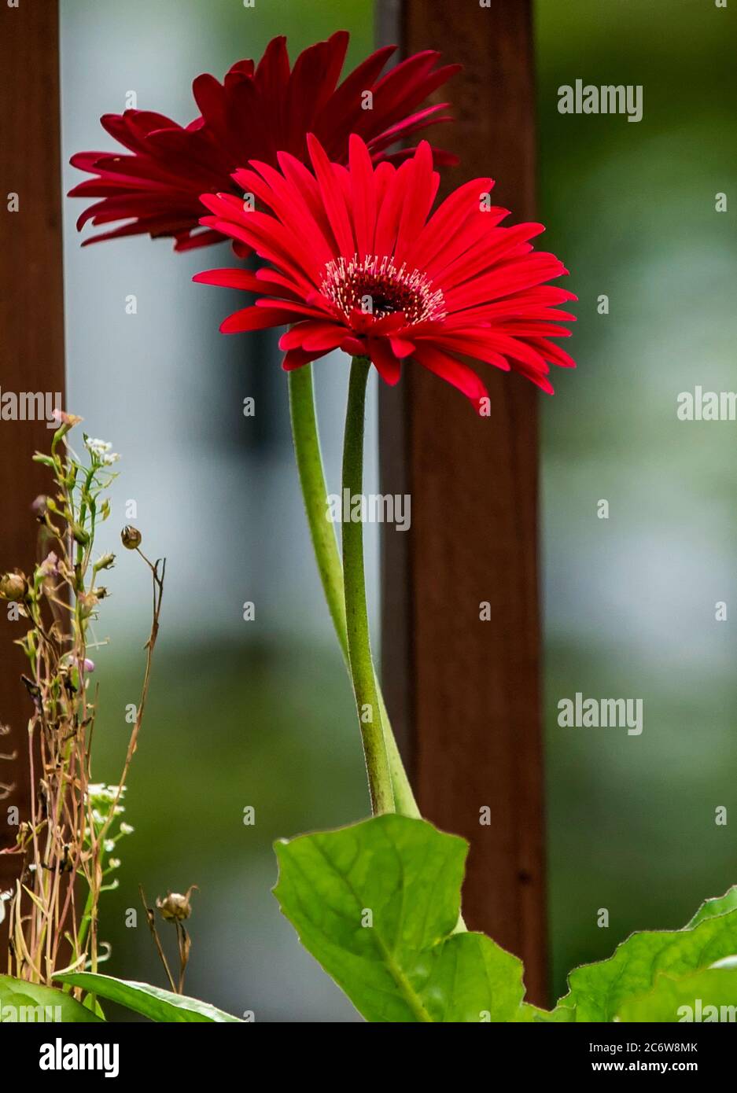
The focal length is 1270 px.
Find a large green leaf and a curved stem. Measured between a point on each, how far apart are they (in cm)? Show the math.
Large green leaf: at (395, 922), depth ~ 25.1 cm
Curved stem: at (358, 599), depth ~ 27.2 cm
Offset in the image plane ~ 6.4 cm
Depth offset = 27.2 - 25.1 = 2.1 cm
Distance = sqrt(offset in the image plane**2 + depth offset**2) = sqrt(6.4**2 + 2.1**2) = 6.7 cm
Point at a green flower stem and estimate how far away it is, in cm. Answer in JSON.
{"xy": [331, 554], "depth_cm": 29.3}
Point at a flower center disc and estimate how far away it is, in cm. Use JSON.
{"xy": [381, 288], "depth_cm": 27.7}
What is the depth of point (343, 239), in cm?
27.4
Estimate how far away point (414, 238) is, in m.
0.279
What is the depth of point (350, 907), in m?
0.248
